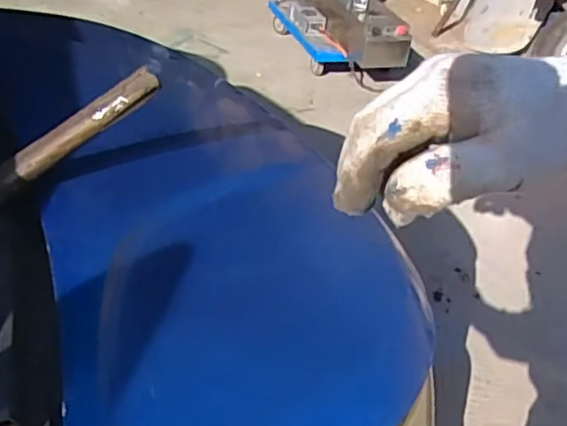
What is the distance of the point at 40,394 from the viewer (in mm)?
502

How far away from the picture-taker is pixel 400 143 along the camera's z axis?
1.057ft

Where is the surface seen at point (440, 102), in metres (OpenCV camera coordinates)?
(0.078, -0.055, 0.311)

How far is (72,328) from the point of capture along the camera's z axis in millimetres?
508

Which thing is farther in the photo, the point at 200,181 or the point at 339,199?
the point at 200,181

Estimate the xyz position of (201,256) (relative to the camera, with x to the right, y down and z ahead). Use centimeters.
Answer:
(-8.5, 4.5, 65.1)

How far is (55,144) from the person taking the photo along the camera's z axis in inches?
24.32

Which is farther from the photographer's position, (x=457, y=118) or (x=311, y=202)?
(x=311, y=202)

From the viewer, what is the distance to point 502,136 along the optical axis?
1.010 feet

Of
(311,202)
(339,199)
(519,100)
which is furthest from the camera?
(311,202)

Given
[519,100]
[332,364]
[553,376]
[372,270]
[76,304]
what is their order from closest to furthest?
[519,100]
[76,304]
[332,364]
[372,270]
[553,376]

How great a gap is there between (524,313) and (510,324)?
7.2 centimetres

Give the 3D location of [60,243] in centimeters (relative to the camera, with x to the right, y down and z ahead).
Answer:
(-20.7, 2.8, 57.6)

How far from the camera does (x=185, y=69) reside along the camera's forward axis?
50.99 inches

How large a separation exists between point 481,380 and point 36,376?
1.403 meters

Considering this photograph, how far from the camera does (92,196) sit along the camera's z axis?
643 millimetres

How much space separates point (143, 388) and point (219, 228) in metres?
0.234

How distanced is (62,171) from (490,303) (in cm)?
157.3

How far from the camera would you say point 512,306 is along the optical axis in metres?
1.935

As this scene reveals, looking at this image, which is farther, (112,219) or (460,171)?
(112,219)

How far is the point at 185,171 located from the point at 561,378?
1.413 metres

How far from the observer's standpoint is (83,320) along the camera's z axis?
0.518 meters

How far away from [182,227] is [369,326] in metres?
0.223
